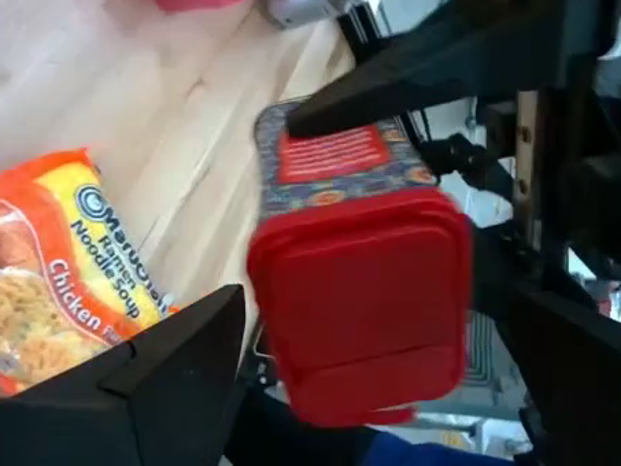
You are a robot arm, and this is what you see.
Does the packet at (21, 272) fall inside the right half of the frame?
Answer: no
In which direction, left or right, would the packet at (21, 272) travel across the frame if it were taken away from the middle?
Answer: left
